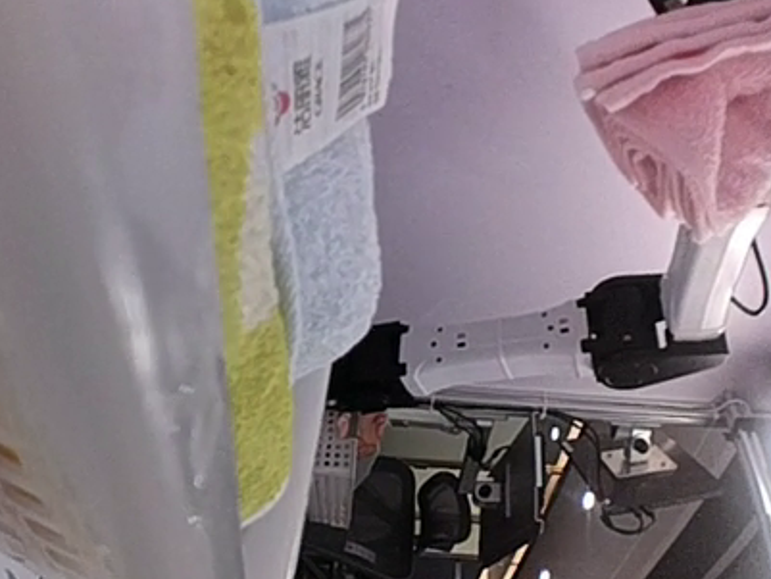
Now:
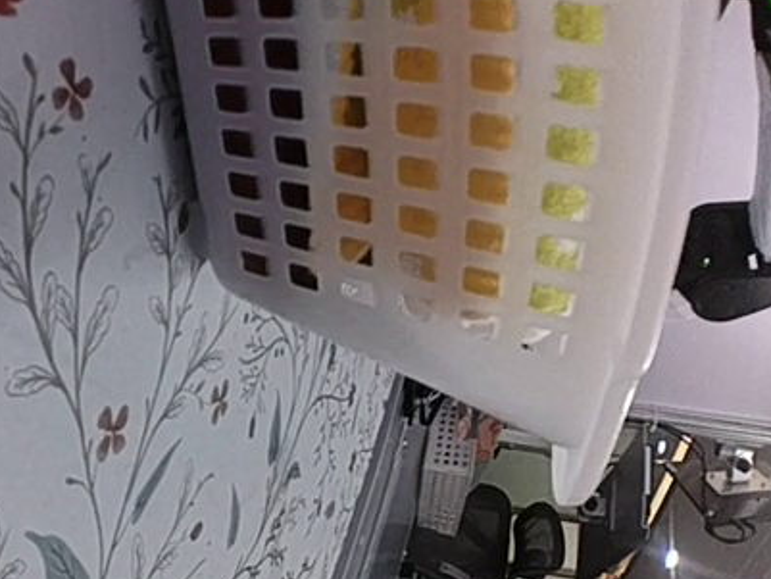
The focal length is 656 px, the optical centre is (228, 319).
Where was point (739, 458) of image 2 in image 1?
[636, 438]
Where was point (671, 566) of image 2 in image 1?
[588, 508]
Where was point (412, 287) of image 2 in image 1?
moved
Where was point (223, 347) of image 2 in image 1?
out of view
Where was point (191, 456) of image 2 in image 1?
out of view
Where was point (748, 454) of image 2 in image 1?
[646, 434]
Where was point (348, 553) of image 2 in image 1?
out of view
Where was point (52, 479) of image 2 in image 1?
out of view
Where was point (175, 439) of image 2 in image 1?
out of view
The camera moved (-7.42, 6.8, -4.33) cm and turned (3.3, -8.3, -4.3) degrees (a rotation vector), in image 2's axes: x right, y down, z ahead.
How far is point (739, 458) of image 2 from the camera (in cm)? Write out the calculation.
In image 1: (636, 438)
Lens distortion: too large to triangulate
Estimated depth ≈ 86.4 cm
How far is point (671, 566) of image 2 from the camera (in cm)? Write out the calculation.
In image 1: (588, 508)
Lens distortion: too large to triangulate
Estimated depth ≈ 368.0 cm
